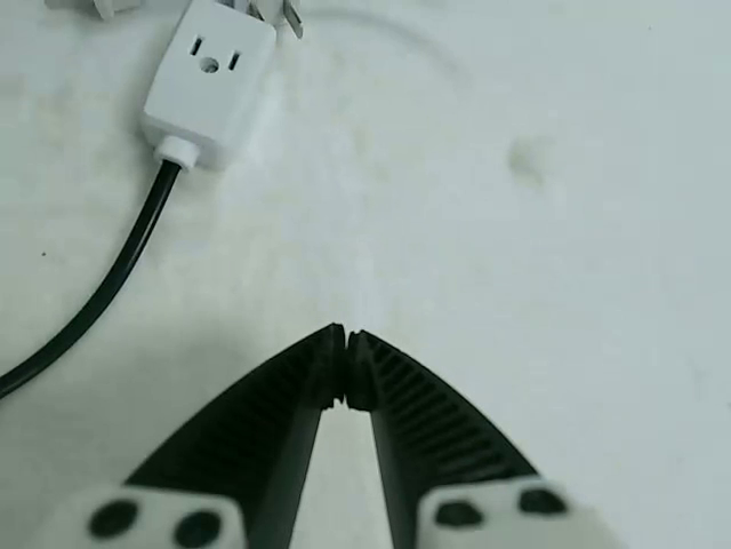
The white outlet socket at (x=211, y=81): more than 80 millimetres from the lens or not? yes
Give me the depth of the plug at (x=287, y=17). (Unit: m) 0.184 metres
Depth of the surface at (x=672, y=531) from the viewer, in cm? 17.6 centimetres
